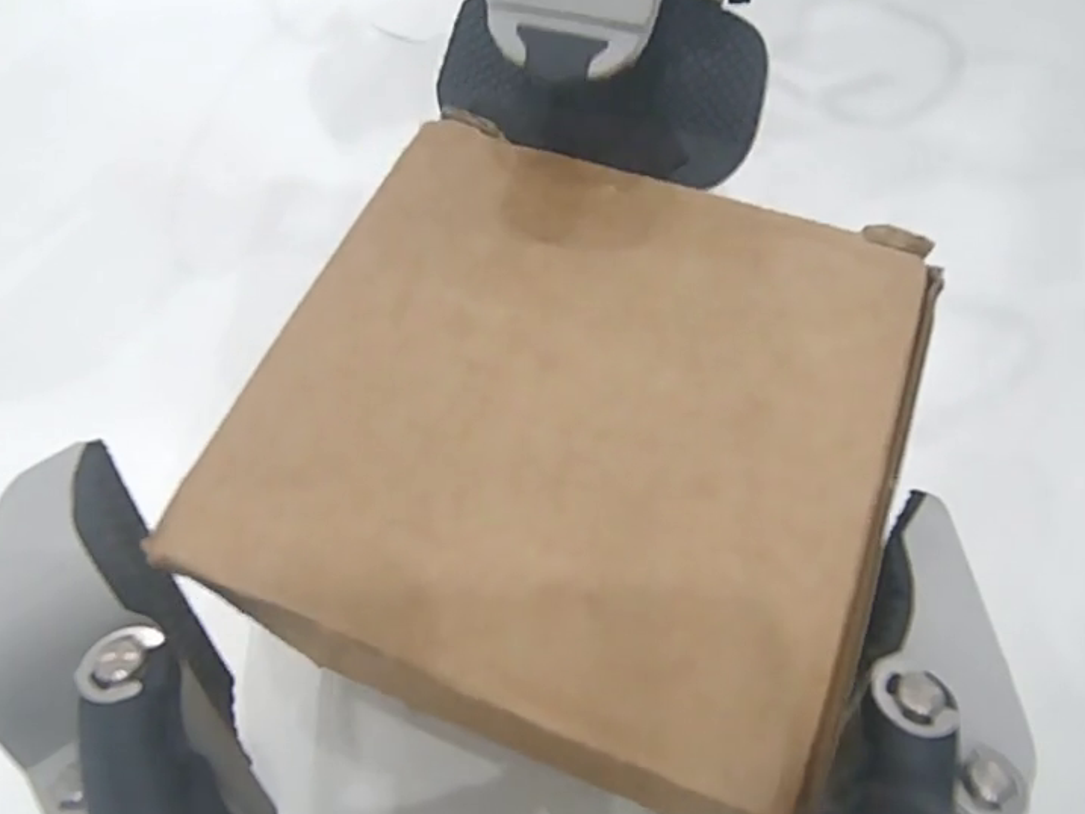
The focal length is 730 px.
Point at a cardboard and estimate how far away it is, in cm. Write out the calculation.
Position in the image: (557, 466)
Opposite edges: (246, 389), (877, 546)
Size in pixels = sqrt((877 - 246)^2 + (546 - 389)^2) = 650 px
True size: about 8.2 cm
Distance = focal length * true size / size in pixels = 730 * 8.2 / 650 = 9.2 cm
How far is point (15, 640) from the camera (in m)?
0.076
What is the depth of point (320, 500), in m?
0.084
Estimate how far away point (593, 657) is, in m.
0.080
